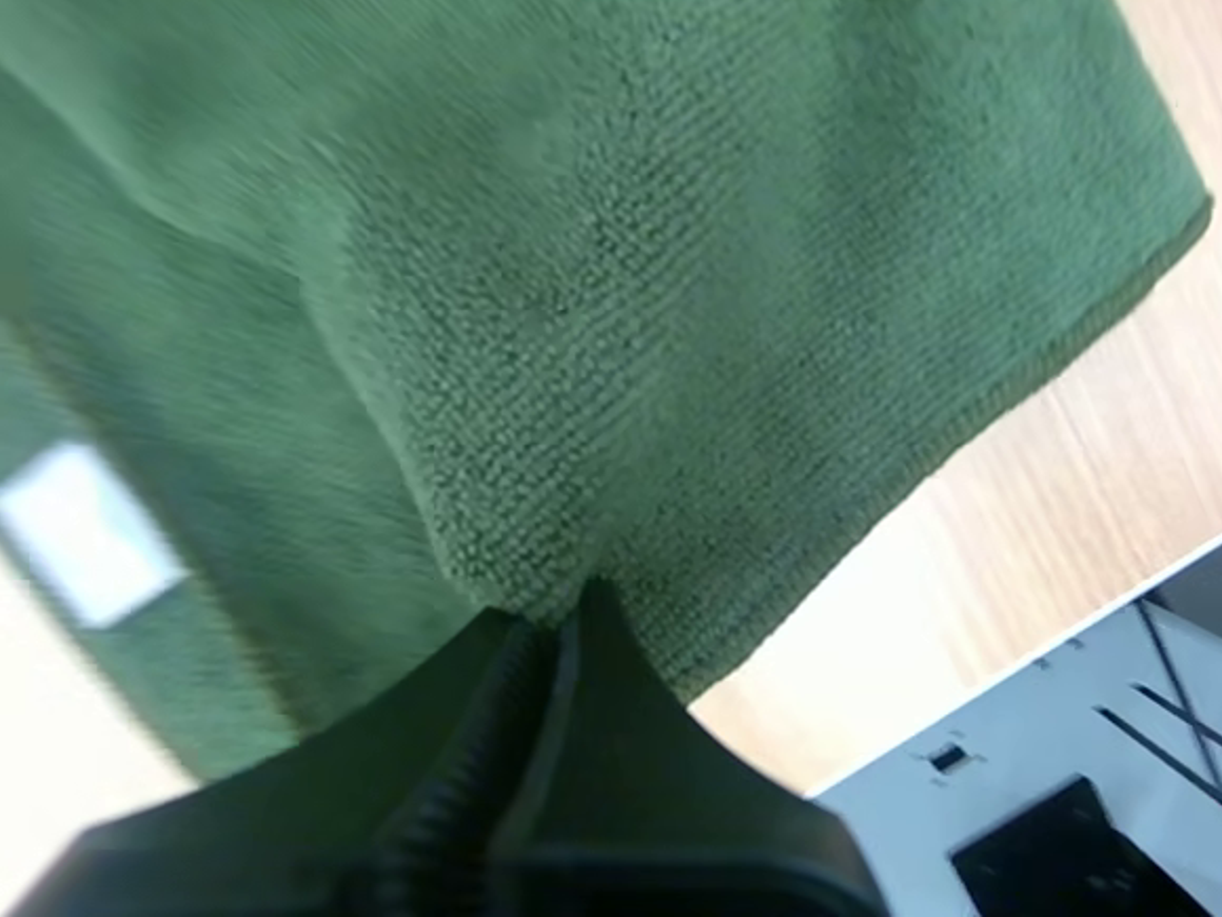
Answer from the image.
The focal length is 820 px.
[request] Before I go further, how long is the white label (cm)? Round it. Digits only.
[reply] 4
